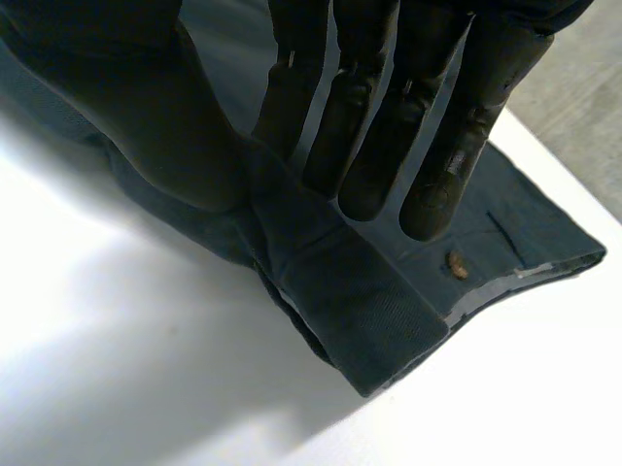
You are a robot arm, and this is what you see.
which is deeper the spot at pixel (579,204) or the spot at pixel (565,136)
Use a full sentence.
From the camera's viewpoint, the farther of the spot at pixel (579,204) and the spot at pixel (565,136) is the spot at pixel (565,136).
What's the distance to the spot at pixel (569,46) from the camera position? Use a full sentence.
Along the camera's viewing axis, the spot at pixel (569,46) is 645 mm out.
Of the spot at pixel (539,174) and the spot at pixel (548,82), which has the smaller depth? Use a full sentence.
Weighing the spot at pixel (539,174) against the spot at pixel (548,82) for camera distance, the nearer is the spot at pixel (539,174).
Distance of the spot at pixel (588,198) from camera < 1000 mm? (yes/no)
Yes
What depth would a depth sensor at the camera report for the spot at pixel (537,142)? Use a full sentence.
The distance between the lens and the spot at pixel (537,142) is 685 mm.
